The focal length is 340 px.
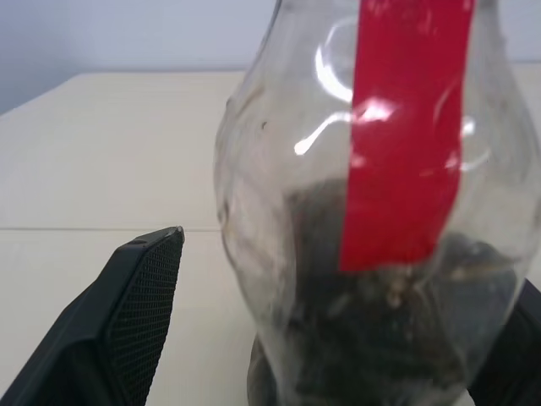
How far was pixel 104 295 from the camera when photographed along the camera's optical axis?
0.063 m

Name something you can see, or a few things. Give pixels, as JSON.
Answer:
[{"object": "bottle", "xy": [372, 211]}]

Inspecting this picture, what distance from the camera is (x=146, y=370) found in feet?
0.229

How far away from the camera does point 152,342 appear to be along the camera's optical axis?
7.3 centimetres

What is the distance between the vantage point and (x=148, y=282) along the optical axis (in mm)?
74

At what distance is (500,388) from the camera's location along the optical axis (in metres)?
0.068

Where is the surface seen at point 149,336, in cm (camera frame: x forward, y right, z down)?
(7.2, -2.6, 2.8)

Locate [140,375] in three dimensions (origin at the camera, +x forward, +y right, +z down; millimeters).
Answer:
(67, -26, 35)

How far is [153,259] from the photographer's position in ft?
0.255

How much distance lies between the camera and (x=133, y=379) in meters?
0.065

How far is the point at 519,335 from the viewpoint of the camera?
0.212 feet
